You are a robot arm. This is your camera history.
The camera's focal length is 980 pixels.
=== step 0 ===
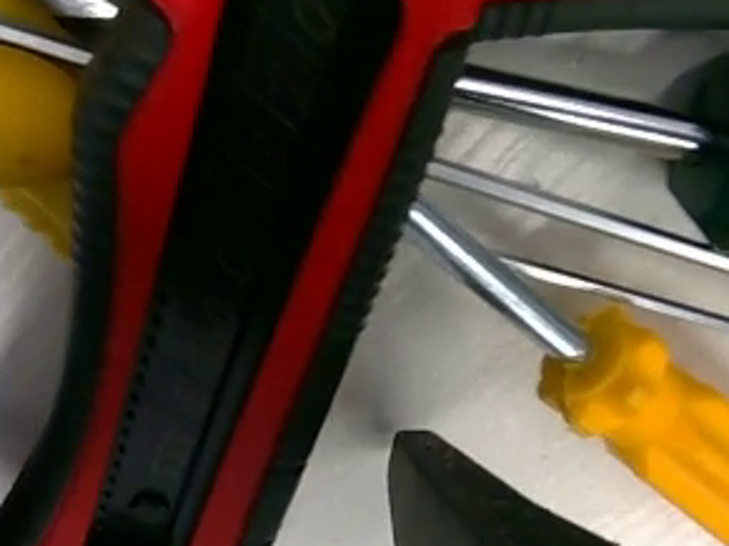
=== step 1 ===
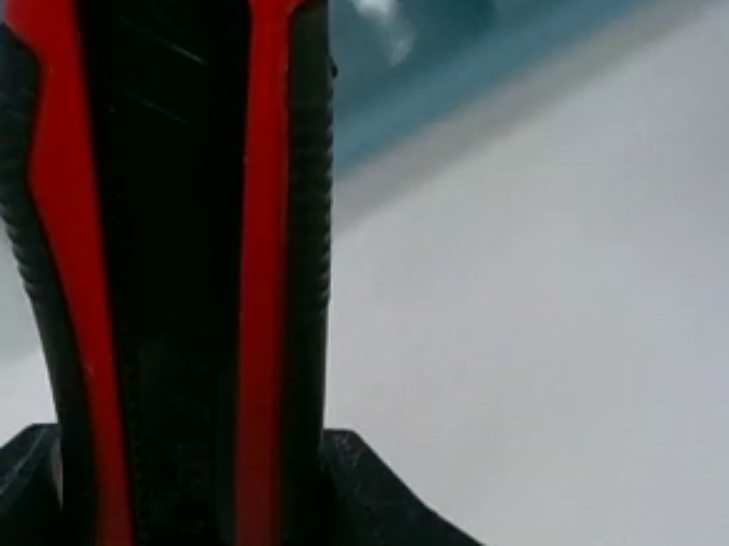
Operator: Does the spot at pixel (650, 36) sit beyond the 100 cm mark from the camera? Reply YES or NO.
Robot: NO
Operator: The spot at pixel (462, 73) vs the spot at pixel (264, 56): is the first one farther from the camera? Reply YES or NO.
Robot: YES
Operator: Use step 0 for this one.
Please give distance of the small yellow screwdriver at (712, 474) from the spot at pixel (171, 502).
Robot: about 7.6 cm
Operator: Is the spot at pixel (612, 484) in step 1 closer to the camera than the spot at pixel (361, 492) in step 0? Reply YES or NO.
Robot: NO
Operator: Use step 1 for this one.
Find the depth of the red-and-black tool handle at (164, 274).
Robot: about 10.3 cm
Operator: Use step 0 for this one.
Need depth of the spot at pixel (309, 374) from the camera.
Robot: about 10.9 cm
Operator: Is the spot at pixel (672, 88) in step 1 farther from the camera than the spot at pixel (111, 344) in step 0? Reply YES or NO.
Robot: YES
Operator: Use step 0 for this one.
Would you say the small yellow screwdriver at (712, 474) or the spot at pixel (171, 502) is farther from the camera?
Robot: the small yellow screwdriver at (712, 474)
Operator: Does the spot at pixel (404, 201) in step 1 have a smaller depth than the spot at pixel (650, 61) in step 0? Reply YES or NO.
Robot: NO
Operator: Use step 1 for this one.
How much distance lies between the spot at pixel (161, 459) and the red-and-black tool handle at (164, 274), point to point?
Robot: about 2.6 cm
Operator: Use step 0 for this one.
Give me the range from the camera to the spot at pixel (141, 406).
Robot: about 11.0 cm
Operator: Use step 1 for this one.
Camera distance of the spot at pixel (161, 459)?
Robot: about 11.5 cm
